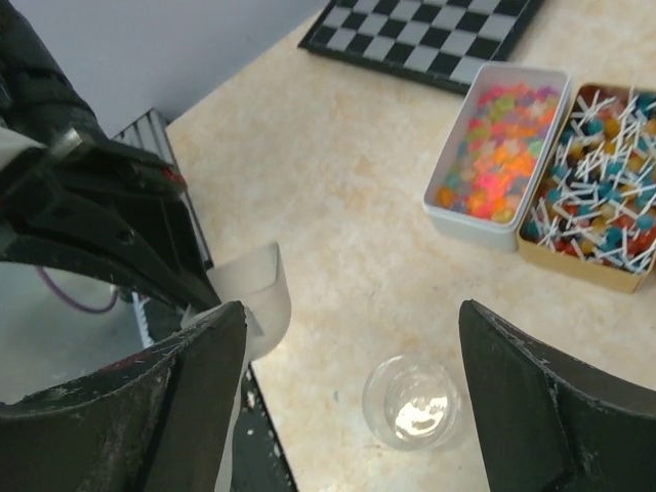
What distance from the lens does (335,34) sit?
665 millimetres

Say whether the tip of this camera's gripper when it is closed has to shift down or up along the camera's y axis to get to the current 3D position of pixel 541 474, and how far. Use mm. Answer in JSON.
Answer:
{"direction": "down", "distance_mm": 21}

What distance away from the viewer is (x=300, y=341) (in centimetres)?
51.7

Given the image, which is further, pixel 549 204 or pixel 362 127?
pixel 362 127

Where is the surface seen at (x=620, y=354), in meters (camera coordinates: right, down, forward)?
(0.262, 0.097, 0.373)

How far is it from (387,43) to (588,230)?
0.38 m

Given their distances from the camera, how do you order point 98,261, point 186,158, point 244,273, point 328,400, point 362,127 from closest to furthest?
point 98,261, point 244,273, point 328,400, point 362,127, point 186,158

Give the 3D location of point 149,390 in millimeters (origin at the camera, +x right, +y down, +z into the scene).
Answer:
(-33, 26, 84)

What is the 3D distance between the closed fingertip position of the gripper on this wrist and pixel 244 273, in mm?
152

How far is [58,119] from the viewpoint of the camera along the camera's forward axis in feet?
0.79

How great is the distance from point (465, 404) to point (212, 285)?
27.1 centimetres

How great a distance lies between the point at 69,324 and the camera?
2.268 ft

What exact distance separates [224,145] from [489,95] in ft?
1.32

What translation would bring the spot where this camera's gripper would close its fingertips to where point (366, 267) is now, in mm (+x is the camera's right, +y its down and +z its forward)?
(37, 3, 368)

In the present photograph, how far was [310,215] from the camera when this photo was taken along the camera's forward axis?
22.90 inches

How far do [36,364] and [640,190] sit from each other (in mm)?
816

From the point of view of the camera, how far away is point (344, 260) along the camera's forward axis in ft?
1.75

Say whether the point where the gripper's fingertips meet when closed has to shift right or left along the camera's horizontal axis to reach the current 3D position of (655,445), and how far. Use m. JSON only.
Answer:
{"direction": "right", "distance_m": 0.029}

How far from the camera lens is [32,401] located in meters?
0.07

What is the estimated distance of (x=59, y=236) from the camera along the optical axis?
8.87 inches

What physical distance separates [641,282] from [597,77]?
10.22 inches

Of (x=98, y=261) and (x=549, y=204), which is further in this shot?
(x=549, y=204)

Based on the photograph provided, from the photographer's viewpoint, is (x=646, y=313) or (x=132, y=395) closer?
(x=132, y=395)

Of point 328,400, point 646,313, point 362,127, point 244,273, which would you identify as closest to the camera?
point 244,273

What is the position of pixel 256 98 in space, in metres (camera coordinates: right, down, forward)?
(-0.111, -0.233, 0.716)

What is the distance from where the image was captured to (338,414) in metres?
0.47

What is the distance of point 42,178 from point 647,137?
1.608 feet
